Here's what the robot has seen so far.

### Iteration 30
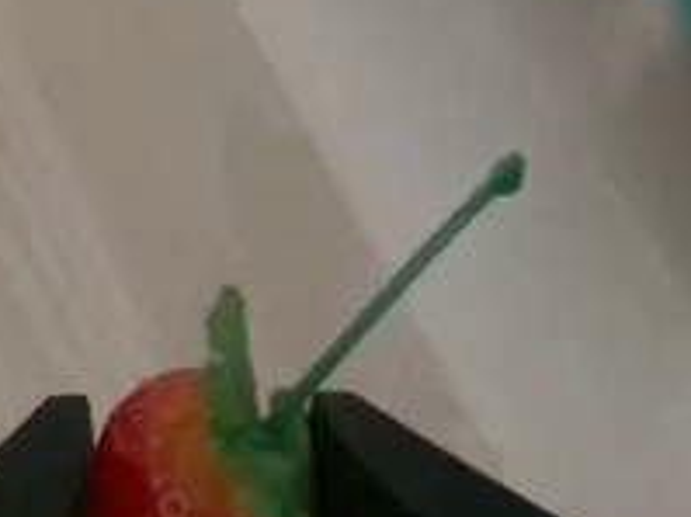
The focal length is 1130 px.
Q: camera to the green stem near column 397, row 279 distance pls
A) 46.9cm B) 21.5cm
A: B)
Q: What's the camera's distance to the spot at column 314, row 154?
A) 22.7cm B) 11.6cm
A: A)

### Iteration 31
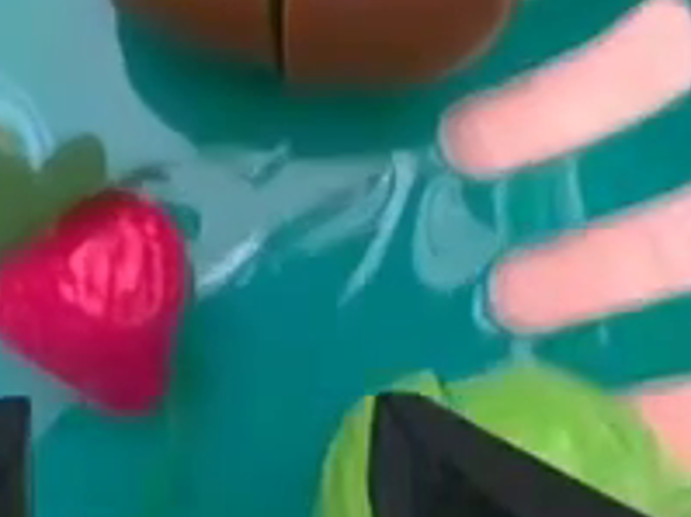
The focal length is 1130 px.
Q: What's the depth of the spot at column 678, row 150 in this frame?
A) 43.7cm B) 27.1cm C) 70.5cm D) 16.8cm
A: D)
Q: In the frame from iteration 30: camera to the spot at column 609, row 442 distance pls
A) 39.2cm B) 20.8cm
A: B)

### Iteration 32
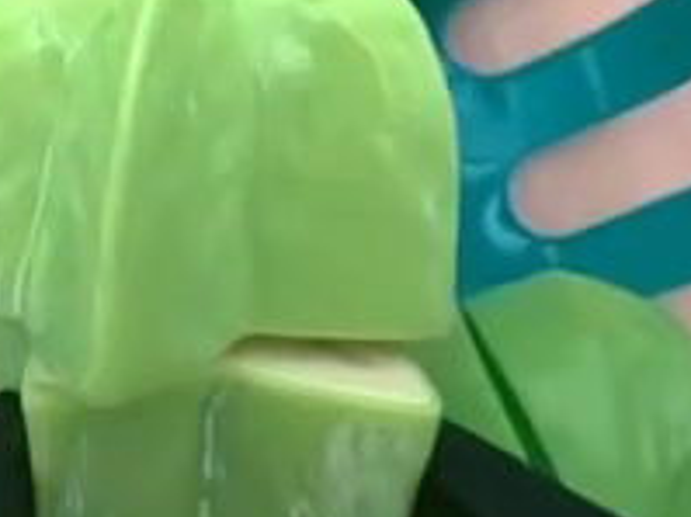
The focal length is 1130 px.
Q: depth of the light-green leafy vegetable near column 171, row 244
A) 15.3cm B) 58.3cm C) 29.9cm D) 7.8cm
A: D)
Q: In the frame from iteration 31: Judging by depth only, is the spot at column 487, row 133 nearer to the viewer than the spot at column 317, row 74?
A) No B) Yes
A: A)

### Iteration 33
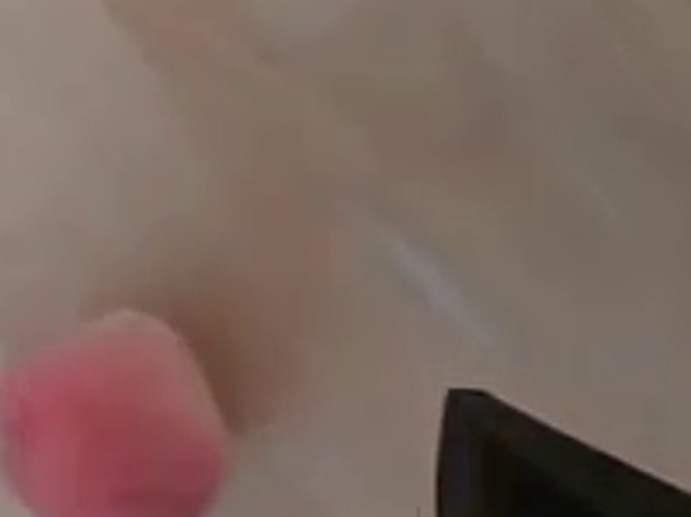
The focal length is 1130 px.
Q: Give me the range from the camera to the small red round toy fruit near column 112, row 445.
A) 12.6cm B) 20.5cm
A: A)
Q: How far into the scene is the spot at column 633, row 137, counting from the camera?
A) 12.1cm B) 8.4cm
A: A)
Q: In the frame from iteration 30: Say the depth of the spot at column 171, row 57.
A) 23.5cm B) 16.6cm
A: A)
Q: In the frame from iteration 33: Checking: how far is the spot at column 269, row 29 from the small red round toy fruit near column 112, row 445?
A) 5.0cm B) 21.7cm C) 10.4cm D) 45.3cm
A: A)
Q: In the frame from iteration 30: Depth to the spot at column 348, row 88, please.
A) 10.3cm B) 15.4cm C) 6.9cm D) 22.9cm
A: D)
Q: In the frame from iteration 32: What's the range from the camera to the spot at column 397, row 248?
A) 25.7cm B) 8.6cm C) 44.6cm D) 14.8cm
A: B)
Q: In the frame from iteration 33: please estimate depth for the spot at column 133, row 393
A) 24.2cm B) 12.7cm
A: B)
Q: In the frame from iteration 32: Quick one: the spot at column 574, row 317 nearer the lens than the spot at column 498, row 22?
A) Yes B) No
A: A)
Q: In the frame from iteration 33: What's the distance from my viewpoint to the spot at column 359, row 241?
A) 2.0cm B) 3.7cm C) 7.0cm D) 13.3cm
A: D)
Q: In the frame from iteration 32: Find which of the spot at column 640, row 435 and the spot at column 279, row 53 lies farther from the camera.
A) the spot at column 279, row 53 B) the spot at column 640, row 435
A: B)
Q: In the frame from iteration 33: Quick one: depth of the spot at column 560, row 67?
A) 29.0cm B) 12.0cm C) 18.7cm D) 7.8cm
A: B)
